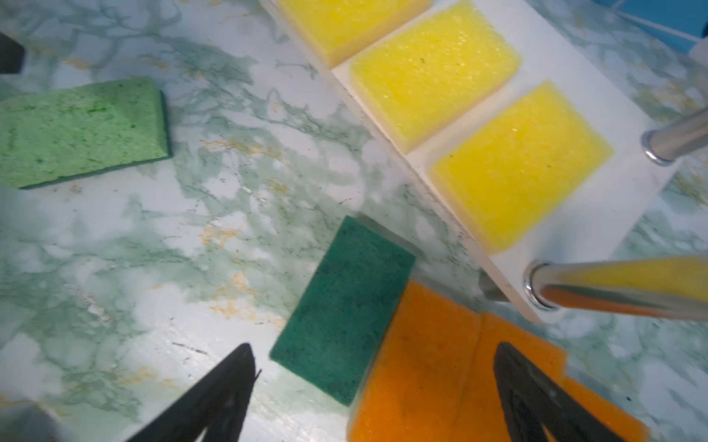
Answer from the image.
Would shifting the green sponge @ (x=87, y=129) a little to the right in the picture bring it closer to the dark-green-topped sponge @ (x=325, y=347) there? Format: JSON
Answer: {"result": "yes"}
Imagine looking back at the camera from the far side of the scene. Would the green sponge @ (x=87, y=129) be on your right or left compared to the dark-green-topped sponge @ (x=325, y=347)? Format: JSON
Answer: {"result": "right"}
